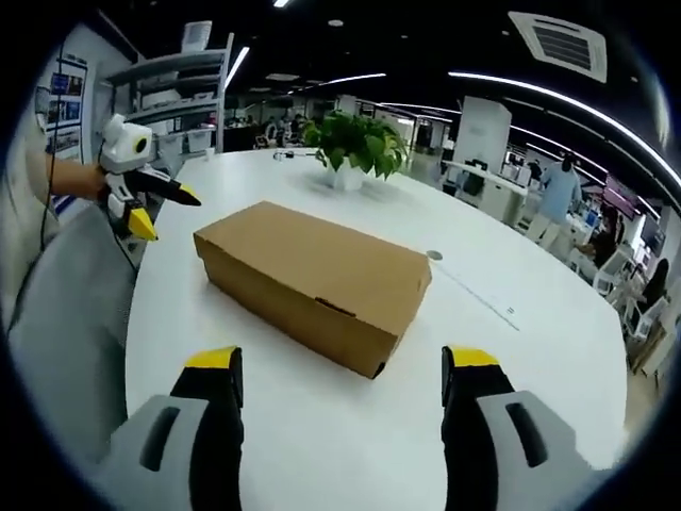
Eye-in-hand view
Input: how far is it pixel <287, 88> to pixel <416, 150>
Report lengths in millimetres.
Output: roughly 4193 mm
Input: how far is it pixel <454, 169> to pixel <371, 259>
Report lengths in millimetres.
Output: roughly 4752 mm
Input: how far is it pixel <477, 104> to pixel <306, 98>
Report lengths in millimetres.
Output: roughly 4764 mm
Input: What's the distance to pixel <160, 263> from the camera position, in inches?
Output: Estimated at 13.1 in.
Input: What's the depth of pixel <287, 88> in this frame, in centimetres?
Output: 525.4 cm or so.
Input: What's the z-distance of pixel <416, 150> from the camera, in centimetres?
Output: I'd say 535.8 cm.
